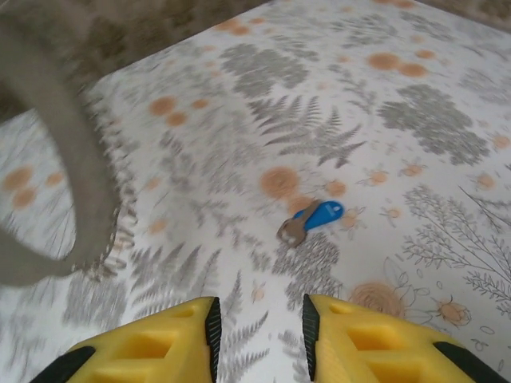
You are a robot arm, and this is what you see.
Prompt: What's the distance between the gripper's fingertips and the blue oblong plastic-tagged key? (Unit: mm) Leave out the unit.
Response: 206

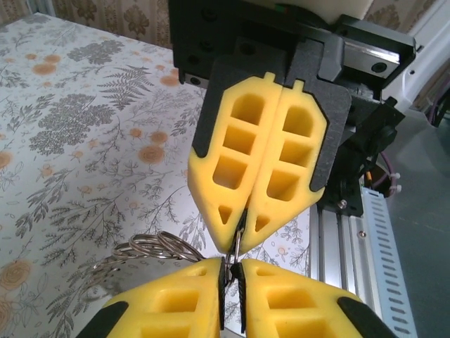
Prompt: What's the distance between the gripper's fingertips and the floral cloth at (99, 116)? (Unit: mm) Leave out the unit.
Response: 446

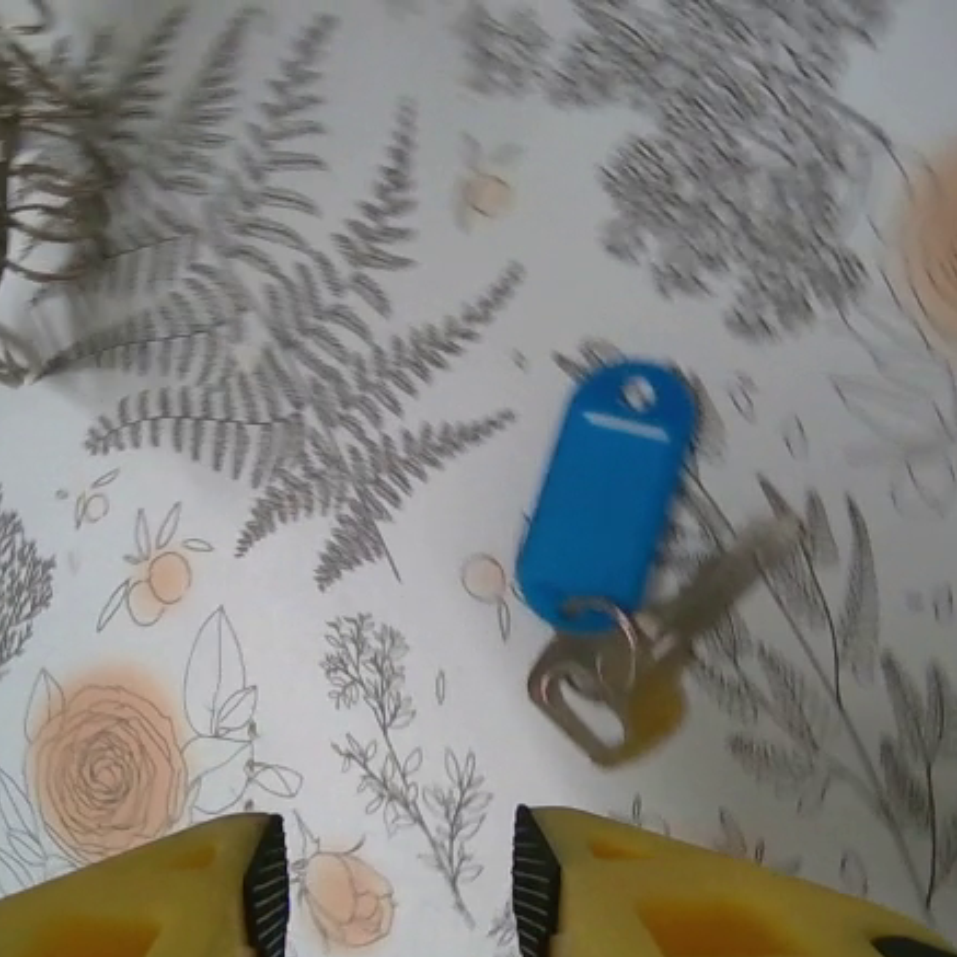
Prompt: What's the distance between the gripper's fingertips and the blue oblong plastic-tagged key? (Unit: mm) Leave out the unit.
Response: 75

